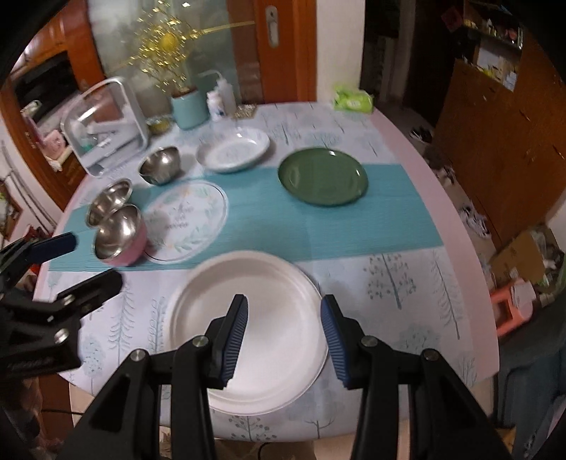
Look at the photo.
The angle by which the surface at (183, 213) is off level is 0°.
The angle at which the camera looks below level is 54°.
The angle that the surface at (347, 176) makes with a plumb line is 78°.
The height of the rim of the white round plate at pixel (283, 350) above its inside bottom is 1.9 centimetres.
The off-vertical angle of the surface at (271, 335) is 88°.
